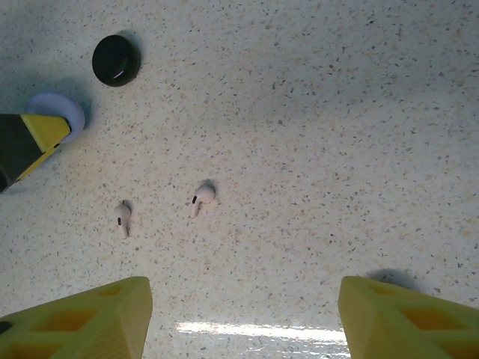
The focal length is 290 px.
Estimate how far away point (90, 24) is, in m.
0.31
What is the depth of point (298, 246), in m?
0.24
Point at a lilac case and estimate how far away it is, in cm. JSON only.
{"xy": [56, 111], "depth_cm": 28.4}
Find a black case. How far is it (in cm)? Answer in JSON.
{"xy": [116, 60], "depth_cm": 27.7}
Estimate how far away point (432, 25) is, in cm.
21.1
